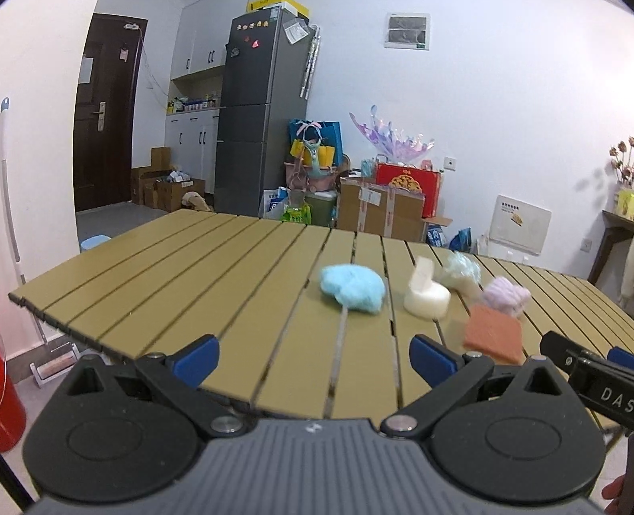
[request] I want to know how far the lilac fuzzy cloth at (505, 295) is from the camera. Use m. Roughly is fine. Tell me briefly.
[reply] Depth: 0.4 meters.
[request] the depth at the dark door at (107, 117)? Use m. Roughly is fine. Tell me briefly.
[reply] It's 2.3 meters away.
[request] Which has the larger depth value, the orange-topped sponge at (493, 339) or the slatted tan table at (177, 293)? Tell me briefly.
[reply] That would be the slatted tan table.
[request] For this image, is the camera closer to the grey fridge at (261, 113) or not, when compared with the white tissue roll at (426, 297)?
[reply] no
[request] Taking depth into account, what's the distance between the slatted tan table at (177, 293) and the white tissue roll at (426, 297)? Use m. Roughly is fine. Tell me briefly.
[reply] Around 0.3 meters.
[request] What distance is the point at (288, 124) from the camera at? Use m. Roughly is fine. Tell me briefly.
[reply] Maybe 2.2 meters.
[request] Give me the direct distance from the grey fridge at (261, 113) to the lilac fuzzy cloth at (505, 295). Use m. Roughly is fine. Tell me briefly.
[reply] Looks like 2.1 meters.
